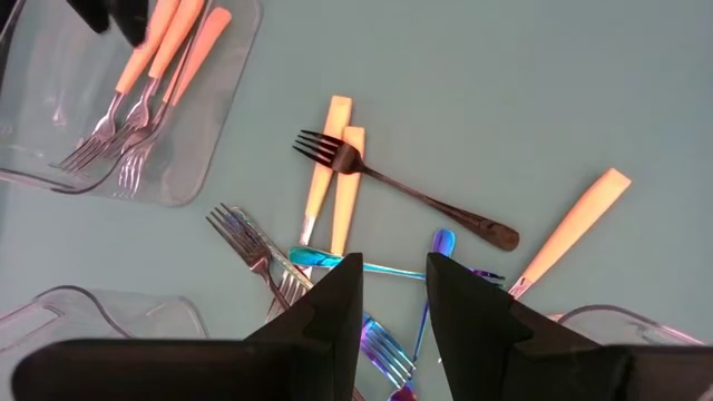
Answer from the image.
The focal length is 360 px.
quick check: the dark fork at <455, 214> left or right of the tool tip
right

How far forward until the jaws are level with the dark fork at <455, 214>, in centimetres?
about 17.5 centimetres

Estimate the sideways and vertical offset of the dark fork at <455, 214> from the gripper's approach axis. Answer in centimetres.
6.6 centimetres right, 5.2 centimetres down

